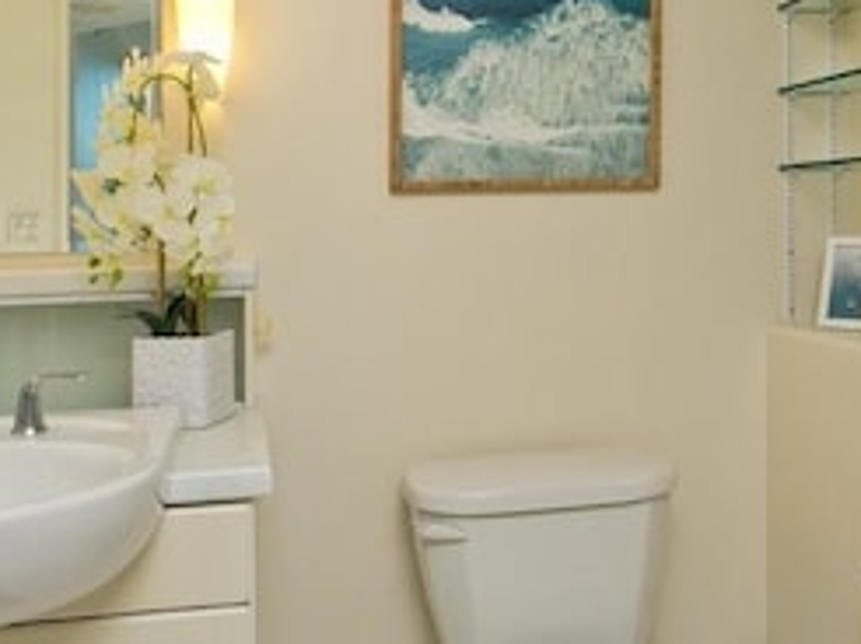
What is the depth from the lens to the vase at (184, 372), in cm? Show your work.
Opposite edges: (130, 378), (235, 378)
Actual size across the view ≈ 16.4 cm
Apparent size = 235 - 130 = 105 px
Focal length ≈ 1050 px
Depth = focal length · actual size / apparent size = 1050 · 16.4 / 105 = 164.0 cm
